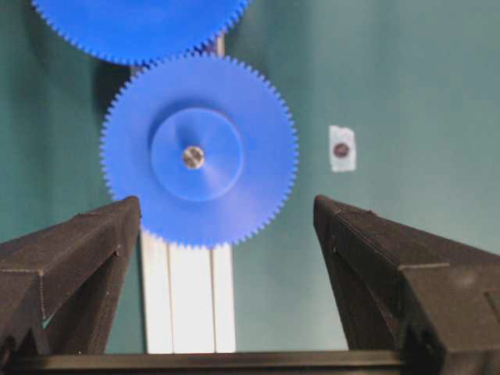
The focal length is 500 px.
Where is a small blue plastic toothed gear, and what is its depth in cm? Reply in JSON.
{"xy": [199, 148], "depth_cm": 28.0}
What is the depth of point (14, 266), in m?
0.103
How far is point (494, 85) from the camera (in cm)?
35.1
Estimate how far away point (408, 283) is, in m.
0.091
